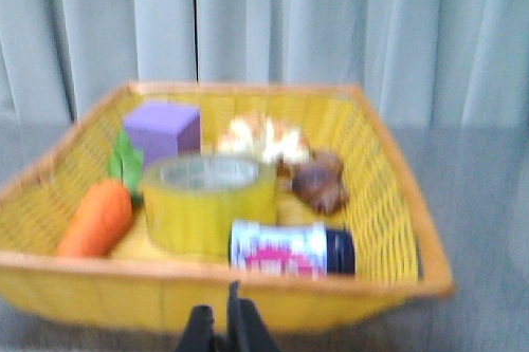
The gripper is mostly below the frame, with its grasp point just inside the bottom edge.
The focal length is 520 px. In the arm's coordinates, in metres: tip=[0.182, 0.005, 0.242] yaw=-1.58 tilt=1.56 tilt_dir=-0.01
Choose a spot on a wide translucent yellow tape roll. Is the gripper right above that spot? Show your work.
Wide translucent yellow tape roll: at (195, 192)
Going straight down, the gripper lands: below the image
Error right in the image: about -0.021 m
Error up in the image: about 0.268 m
Image right, in the arm's axes = (cos(yaw), sin(yaw)) = (cos(-1.58), sin(-1.58)) = (-0.009, -1.000)
Image up, in the arm's axes = (-sin(yaw), cos(yaw)) = (1.000, -0.009)
Move = error right * image right + error up * image up = -0.021 * (-0.009, -1.000) + 0.268 * (1.000, -0.009) = (0.268, 0.019) m
New position = tip + move = (0.182, 0.005) + (0.268, 0.019) = (0.450, 0.024) m
Length of the move = sqrt(0.268^2 + 0.019^2) = 0.269 m
Lined up (within 0.02 m)? 0.269 >= 0.02, so no
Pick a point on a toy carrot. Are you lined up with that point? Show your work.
Toy carrot: at (102, 221)
Going straight down, the gripper lands: below the image
Error right in the image: about -0.096 m
Error up in the image: about 0.274 m
Image right, in the arm's axes = (cos(yaw), sin(yaw)) = (cos(-1.58), sin(-1.58)) = (-0.009, -1.000)
Image up, in the arm's axes = (-sin(yaw), cos(yaw)) = (1.000, -0.009)
Move = error right * image right + error up * image up = -0.096 * (-0.009, -1.000) + 0.274 * (1.000, -0.009) = (0.275, 0.094) m
New position = tip + move = (0.182, 0.005) + (0.275, 0.094) = (0.457, 0.099) m
Length of the move = sqrt(0.275^2 + 0.094^2) = 0.291 m
Lined up (within 0.02 m)? 0.291 >= 0.02, so no
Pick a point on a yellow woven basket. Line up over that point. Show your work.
Yellow woven basket: at (141, 288)
Going straight down, the gripper lands: below the image
Error right in the image: about -0.047 m
Error up in the image: about 0.153 m
Image right, in the arm's axes = (cos(yaw), sin(yaw)) = (cos(-1.58), sin(-1.58)) = (-0.009, -1.000)
Image up, in the arm's axes = (-sin(yaw), cos(yaw)) = (1.000, -0.009)
Move = error right * image right + error up * image up = -0.047 * (-0.009, -1.000) + 0.153 * (1.000, -0.009) = (0.153, 0.046) m
New position = tip + move = (0.182, 0.005) + (0.153, 0.046) = (0.335, 0.051) m
Length of the move = sqrt(0.153^2 + 0.046^2) = 0.160 m
Lined up before the move (within 0.02 m)? 0.160 >= 0.02, so no
